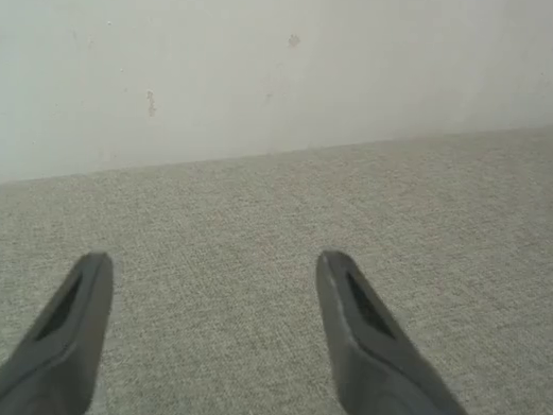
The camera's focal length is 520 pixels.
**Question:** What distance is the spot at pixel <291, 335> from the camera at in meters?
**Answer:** Around 0.182 meters

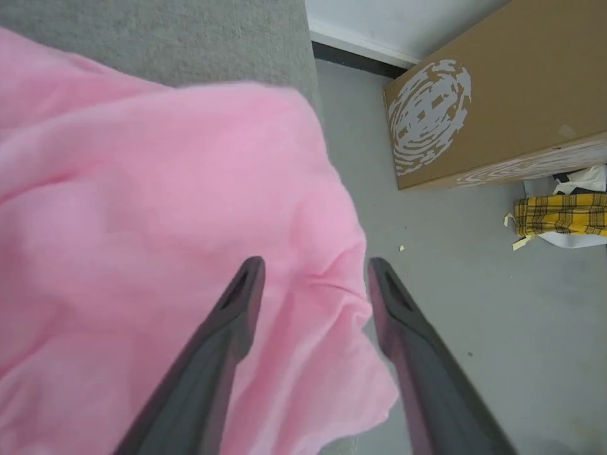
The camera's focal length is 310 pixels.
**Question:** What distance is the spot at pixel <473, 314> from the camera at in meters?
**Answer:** Around 0.759 meters

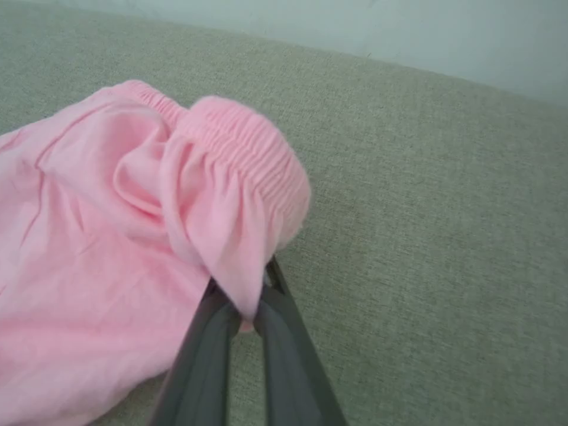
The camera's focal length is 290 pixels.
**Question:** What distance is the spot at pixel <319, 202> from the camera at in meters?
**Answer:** Around 0.183 meters

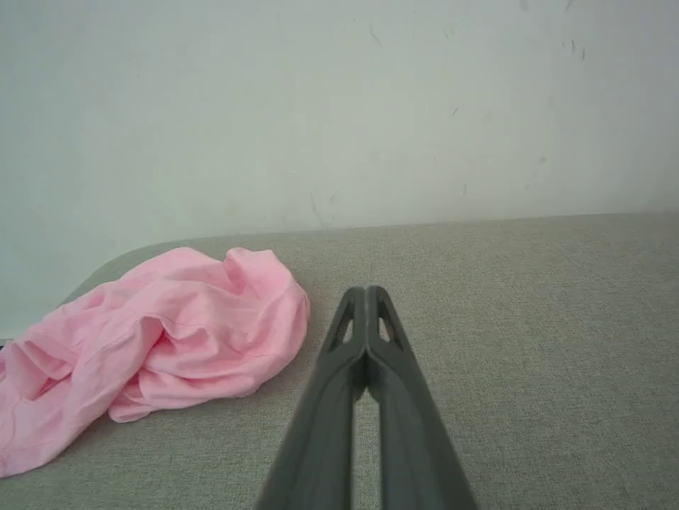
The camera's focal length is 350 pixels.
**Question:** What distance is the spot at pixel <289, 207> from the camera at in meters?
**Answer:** Around 0.627 meters

